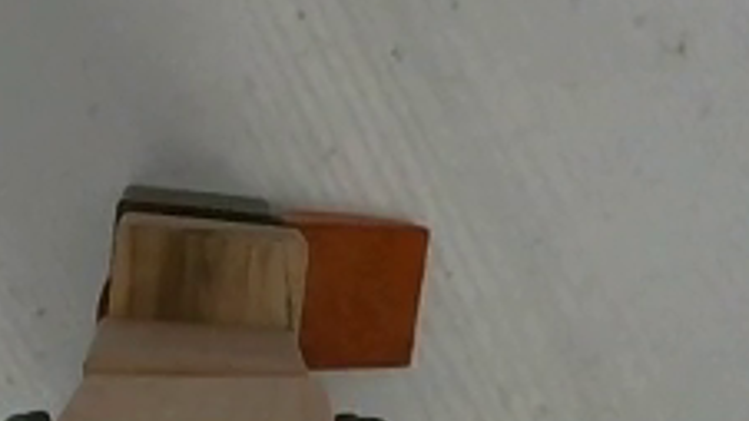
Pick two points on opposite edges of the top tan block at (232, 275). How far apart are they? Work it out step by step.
Physical span ≈ 2.9 cm
Opposite edges: (114, 264), (302, 282)
Apparent span = √((302 - 114)² + (282 - 264)²) = 189 px
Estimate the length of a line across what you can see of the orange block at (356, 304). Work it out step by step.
Physical span ≈ 3.0 cm
Opposite edges: (356, 217), (356, 366)
Apparent span = 366 - 217 = 149 px
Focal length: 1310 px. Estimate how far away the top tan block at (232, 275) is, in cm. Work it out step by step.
Distance from the camera = focal length × physical span / apparent span = 1310 × 2.9 / 189 = 20.1 cm
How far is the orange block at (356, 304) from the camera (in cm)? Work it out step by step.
Distance from the camera = focal length × physical span / apparent span = 1310 × 3.0 / 149 = 26.4 cm
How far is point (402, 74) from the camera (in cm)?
26.7
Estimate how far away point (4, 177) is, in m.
0.269
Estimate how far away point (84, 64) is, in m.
0.266
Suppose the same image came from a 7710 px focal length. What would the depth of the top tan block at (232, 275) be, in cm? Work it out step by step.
Distance from the camera = focal length × physical span / apparent span = 7710 × 2.9 / 189 = 118.3 cm
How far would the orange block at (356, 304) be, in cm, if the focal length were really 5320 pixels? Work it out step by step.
Distance from the camera = focal length × physical span / apparent span = 5320 × 3.0 / 149 = 107.1 cm
